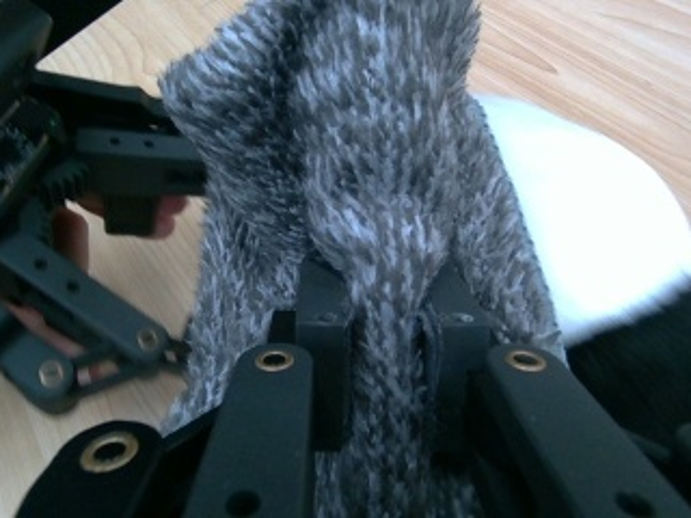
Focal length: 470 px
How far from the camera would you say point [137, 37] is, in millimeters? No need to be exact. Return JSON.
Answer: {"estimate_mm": 347}
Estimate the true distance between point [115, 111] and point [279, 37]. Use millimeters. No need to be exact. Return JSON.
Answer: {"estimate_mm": 102}
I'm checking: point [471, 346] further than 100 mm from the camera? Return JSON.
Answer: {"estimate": false}
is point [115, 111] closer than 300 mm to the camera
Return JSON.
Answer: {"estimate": true}
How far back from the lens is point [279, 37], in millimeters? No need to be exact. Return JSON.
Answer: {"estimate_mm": 82}
